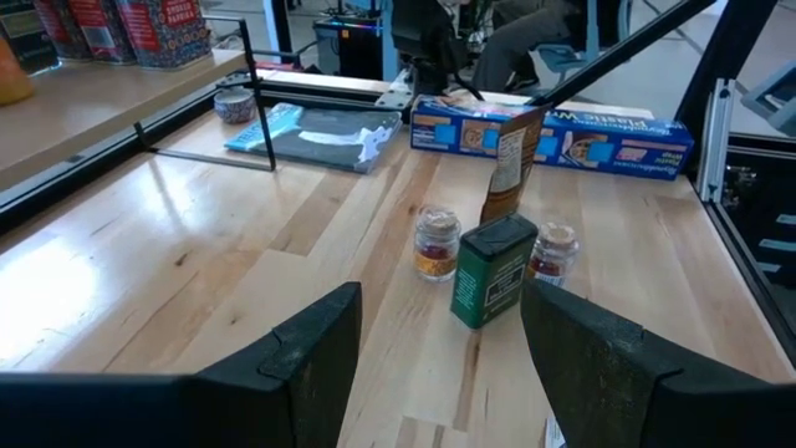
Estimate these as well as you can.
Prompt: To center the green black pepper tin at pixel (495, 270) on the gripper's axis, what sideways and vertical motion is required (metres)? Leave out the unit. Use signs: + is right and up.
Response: (0.058, -0.073)

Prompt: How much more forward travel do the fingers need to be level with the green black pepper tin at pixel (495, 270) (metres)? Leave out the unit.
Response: 0.166

